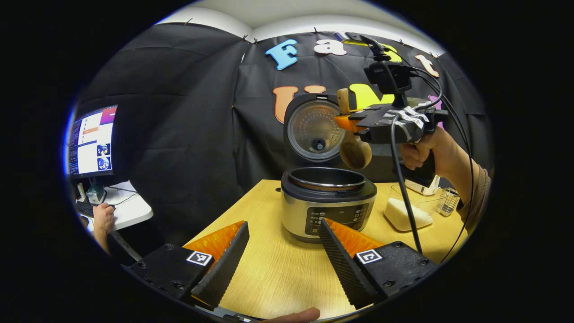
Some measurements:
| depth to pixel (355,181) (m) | 0.331 |
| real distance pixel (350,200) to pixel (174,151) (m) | 0.778 |
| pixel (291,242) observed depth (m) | 0.269 |
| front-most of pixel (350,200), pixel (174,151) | pixel (350,200) |
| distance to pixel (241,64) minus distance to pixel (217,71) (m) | 0.118 |
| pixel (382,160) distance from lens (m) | 0.631 |
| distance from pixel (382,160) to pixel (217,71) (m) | 1.154 |
